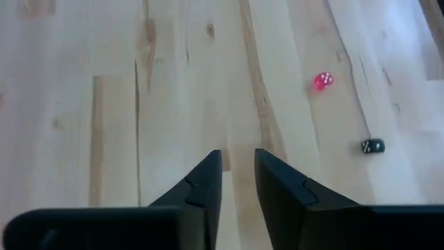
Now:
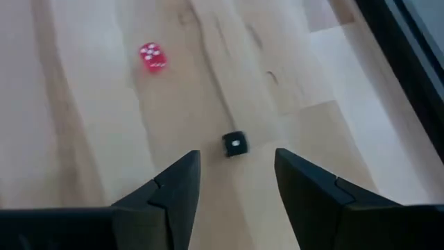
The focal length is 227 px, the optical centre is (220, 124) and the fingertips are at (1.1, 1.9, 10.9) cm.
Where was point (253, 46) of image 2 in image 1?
[385, 83]
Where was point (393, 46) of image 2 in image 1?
out of view
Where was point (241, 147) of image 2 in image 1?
[381, 148]
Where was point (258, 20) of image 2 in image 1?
[390, 66]
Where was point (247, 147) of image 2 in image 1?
[384, 149]
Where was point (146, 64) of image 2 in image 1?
[320, 85]
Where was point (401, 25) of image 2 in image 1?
out of view
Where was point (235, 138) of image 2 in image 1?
[378, 142]
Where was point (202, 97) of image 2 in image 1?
[350, 112]
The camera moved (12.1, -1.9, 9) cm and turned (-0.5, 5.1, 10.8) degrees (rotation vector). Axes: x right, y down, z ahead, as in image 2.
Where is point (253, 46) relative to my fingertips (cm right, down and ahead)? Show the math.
Same point in image 1: (385, 83)
Lens distortion: small
With the camera's turn undone = (385, 83) rotated by (0.5, -5.1, -10.8) degrees = (346, 57)
Disparity in x = 346 - 253 = 93 px
Pixels from centre = 346 - 220 = 126 px
Depth = (focal length × move right - pixels from centre × move ahead) / disparity = (227 × 12.1 - 126 × 9) / 93 = (2746.7 - 1134) / 93 = 1612.7 / 93 = 17.3 cm
Right of the camera = (x - centre x) × depth / focal length = (253 - 220) × 17.3 / 227 = 2.5 cm
Down from the camera = (y - centre y) × depth / focal length = (46 - 124) × 17.3 / 227 = -5.9 cm
From the fingertips = (right, down, depth) - fingertips = (2.5, -5.9, 17.3) - (1.1, 1.9, 10.9) = (1.4, -7.8, 6.4) cm
Between the fingers? no
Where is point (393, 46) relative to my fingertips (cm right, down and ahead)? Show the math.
Same point in image 1: out of view, so can't triangulate
Depth ≈ 16.5 cm
Right of the camera = (x - centre x) × depth / focal length = (393 - 220) × 16.5 / 227 = 12.6 cm
Down from the camera = (y - centre y) × depth / focal length = (46 - 124) × 16.5 / 227 = -5.7 cm
From the fingertips = (right, down, depth) - fingertips = (12.6, -5.7, 16.5) - (1.1, 1.9, 10.9) = (11.5, -7.6, 5.6) cm
Between the fingers? no
